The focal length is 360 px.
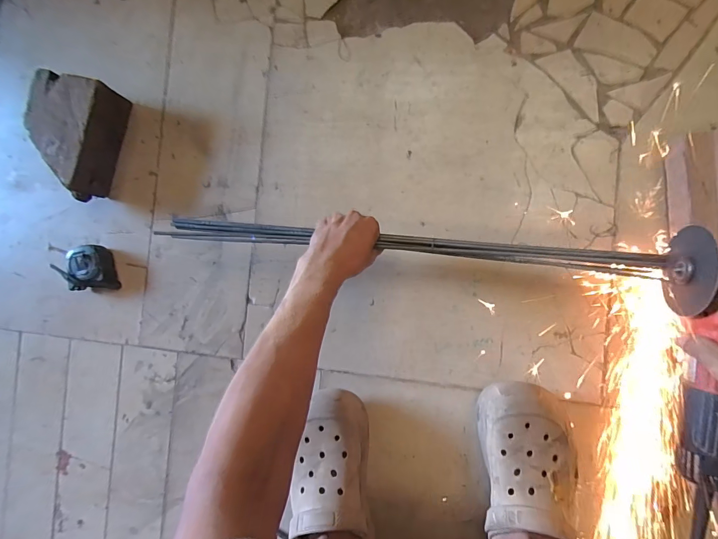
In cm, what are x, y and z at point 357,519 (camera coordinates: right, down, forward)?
(-0.1, 31.0, 44.1)

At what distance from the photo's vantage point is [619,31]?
19.62 inches

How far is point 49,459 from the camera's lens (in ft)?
2.007

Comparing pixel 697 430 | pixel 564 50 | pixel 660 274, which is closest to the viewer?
pixel 697 430

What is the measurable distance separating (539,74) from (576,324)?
0.358 meters

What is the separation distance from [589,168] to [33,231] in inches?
36.38

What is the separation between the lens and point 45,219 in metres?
0.648

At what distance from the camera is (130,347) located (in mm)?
595

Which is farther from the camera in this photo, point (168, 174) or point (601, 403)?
point (168, 174)

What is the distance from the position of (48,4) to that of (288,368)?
2.770 ft

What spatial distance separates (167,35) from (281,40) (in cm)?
20.7

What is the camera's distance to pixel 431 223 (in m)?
0.528

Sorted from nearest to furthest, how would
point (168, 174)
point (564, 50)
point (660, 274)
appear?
point (660, 274) < point (564, 50) < point (168, 174)

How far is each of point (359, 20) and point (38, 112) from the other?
20.34 inches

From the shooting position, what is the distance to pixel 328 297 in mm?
367

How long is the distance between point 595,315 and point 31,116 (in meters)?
0.887

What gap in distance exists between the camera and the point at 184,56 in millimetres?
607

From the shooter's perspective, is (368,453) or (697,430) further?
(368,453)

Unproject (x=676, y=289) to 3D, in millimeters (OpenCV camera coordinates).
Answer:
(341, 22, 378)

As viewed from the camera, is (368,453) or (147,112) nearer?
(368,453)

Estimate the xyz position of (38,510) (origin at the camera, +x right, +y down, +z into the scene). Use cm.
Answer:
(-54.9, 41.2, 61.6)

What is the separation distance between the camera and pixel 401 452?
1.721 feet

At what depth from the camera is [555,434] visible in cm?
42.5
